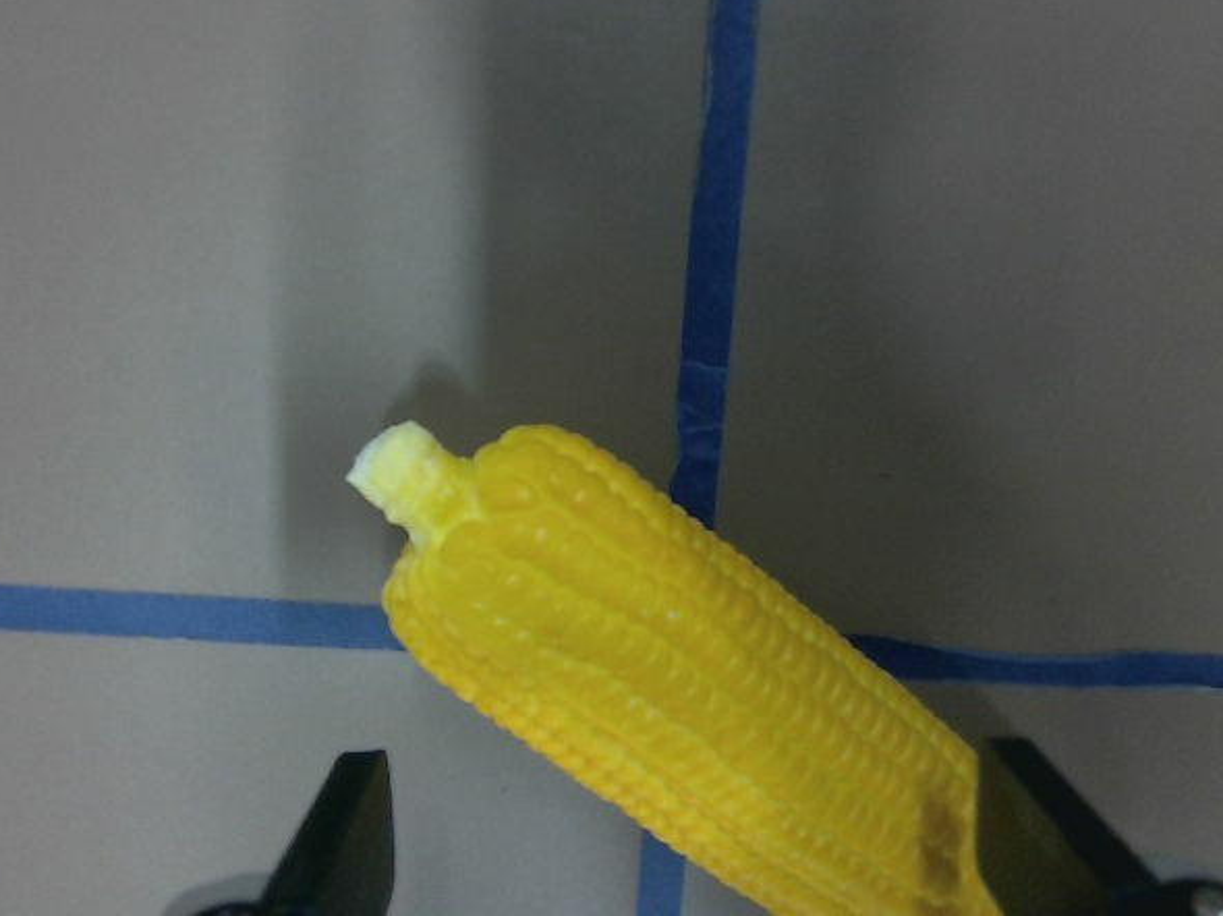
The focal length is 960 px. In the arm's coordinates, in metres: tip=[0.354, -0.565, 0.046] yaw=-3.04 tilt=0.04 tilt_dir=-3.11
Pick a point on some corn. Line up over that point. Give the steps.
Corn: at (680, 668)
Spot straight below the gripper: (673, 751)
Gap right in the image ≈ 0.001 m
Gap up in the image ≈ 0.014 m
Image right, in the arm's axes = (cos(yaw), sin(yaw)) = (cos(-3.04), sin(-3.04)) = (-0.995, -0.101)
Image up, in the arm's axes = (-sin(yaw), cos(yaw)) = (0.101, -0.995)
Move = gap right · image right + gap up · image up = 0.001 · (-0.995, -0.101) + 0.014 · (0.101, -0.995) = (0.000, -0.014) m
Goal = tip + move = (0.354, -0.565) + (0.000, -0.014) = (0.354, -0.579) m
Distance to move = √(0.000² + (-0.014)²) = 0.014 m
Already lined up (within 0.02 m)? 0.014 < 0.02, so yes
